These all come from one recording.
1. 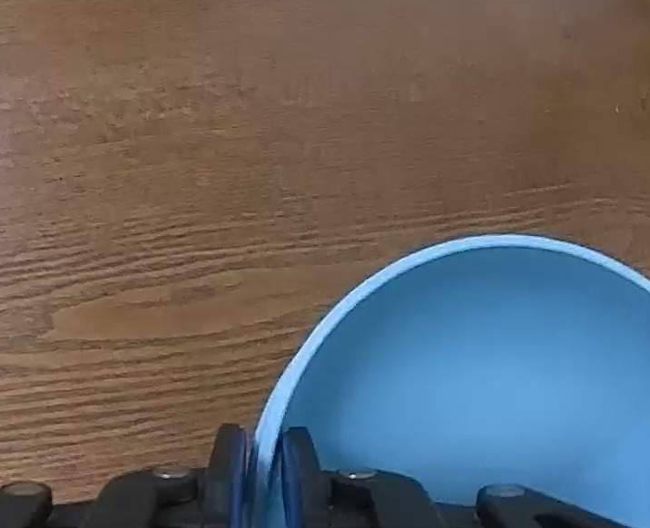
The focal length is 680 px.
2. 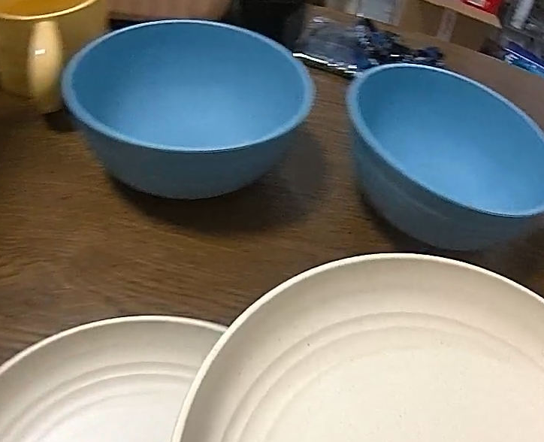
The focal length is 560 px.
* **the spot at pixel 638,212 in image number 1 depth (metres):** 0.361
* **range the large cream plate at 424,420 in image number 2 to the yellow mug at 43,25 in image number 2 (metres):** 0.359
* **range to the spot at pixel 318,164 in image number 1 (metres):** 0.323
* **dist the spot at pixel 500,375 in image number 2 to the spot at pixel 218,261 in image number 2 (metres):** 0.188
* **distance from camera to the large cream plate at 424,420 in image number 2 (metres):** 0.187
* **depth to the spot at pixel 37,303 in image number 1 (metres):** 0.254
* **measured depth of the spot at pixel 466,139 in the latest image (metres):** 0.414
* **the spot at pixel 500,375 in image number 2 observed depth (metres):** 0.203
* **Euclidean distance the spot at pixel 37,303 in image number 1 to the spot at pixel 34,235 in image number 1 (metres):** 0.033
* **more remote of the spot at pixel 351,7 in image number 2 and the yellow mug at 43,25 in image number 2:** spot at pixel 351,7 in image number 2
